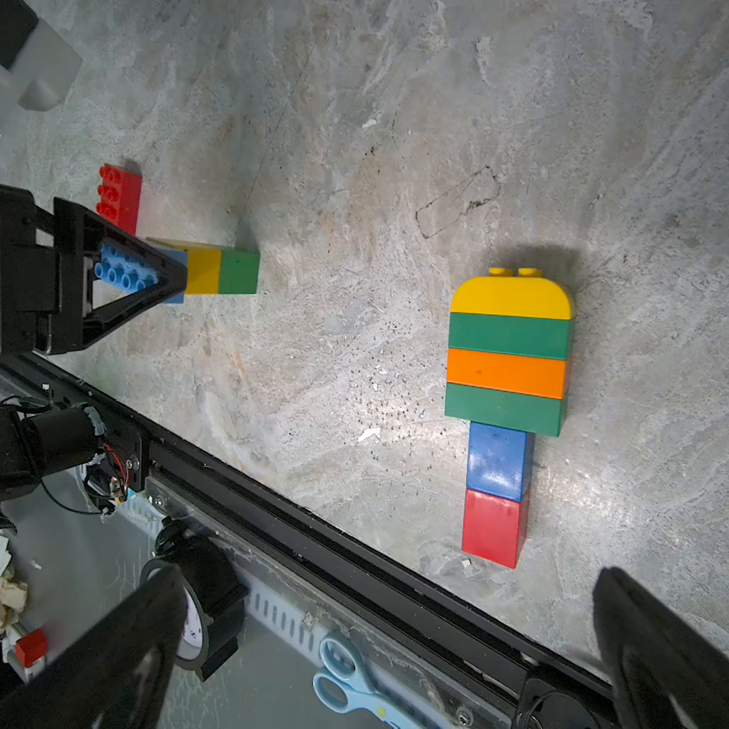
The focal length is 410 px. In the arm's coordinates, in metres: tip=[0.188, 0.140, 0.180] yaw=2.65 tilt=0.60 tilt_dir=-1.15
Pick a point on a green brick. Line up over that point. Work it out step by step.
Green brick: pixel (500, 408)
Going straight down, the gripper lands at: (514, 432)
Error right in the image ≈ -0.007 m
Error up in the image ≈ 0.012 m
Image right, in the arm's axes = (cos(yaw), sin(yaw)) = (cos(2.65), sin(2.65)) = (-0.882, 0.472)
Image up, in the arm's axes = (-sin(yaw), cos(yaw)) = (-0.472, -0.882)
Move = error right · image right + error up · image up = -0.007 · (-0.882, 0.472) + 0.012 · (-0.472, -0.882) = (0.001, -0.014) m
Target = tip + move = (0.188, 0.140) + (0.001, -0.014) = (0.189, 0.126) m
Length of the move = √(0.001² + (-0.014)²) = 0.014 m
Lined up before the move (within 0.02 m)? 0.014 < 0.02, so yes
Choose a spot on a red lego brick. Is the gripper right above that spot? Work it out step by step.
Red lego brick: pixel (492, 522)
Going straight down, the gripper lands at: (514, 432)
Error right in the image ≈ -0.011 m
Error up in the image ≈ -0.052 m
Image right, in the arm's axes = (cos(yaw), sin(yaw)) = (cos(2.65), sin(2.65)) = (-0.882, 0.472)
Image up, in the arm's axes = (-sin(yaw), cos(yaw)) = (-0.472, -0.882)
Move = error right · image right + error up · image up = -0.011 · (-0.882, 0.472) + (-0.052) · (-0.472, -0.882) = (0.034, 0.041) m
Target = tip + move = (0.188, 0.140) + (0.034, 0.041) = (0.222, 0.181) m
Length of the move = √(0.034² + 0.041²) = 0.053 m
Lined up (within 0.02 m)? 0.053 ≥ 0.02, so no
